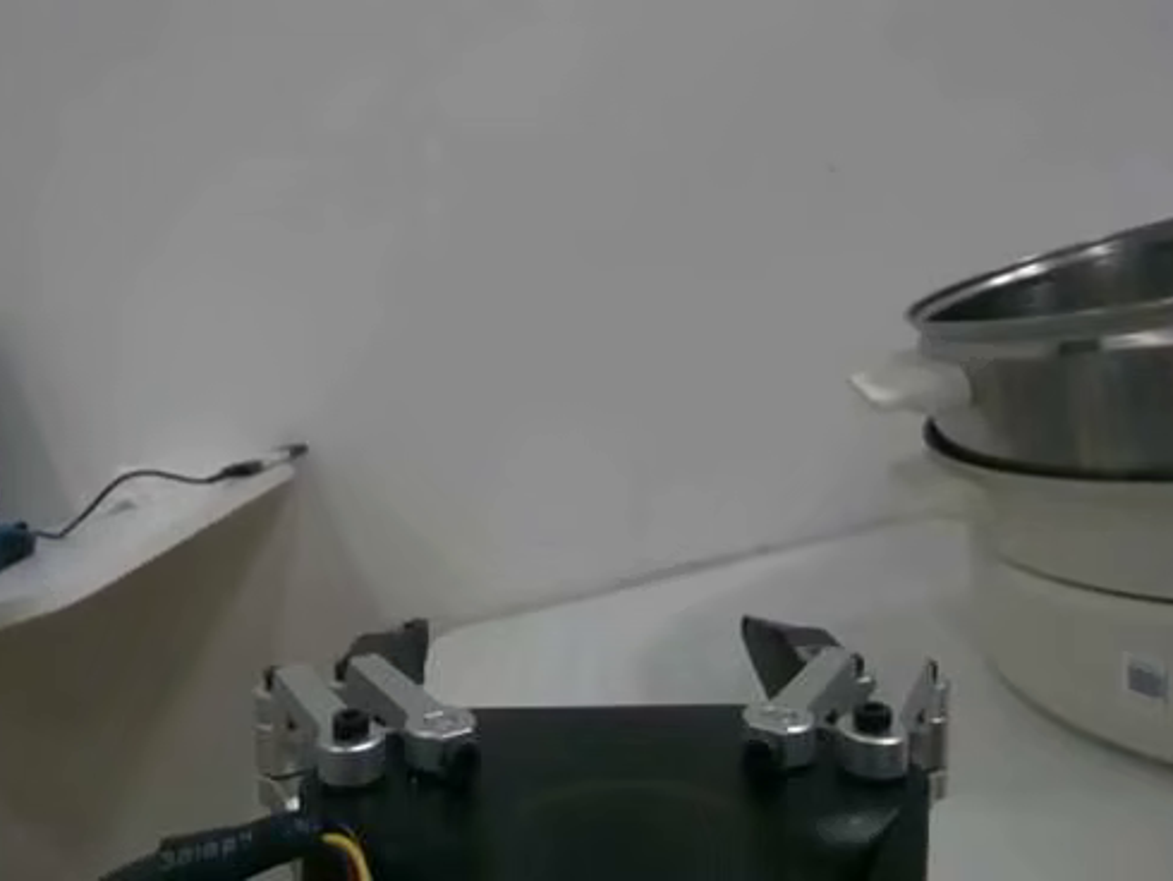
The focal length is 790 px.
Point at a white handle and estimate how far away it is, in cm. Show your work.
Position in the image: (918, 384)
Opposite edges: (851, 383), (968, 383)
Span in pixels = 968 - 851 = 117 px
True span ≈ 6.2 cm
Distance = focal length · true span / span in pixels = 790 · 6.2 / 117 = 41.9 cm
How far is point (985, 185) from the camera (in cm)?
66.4
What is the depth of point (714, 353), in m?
0.72
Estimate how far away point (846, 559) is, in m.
0.68
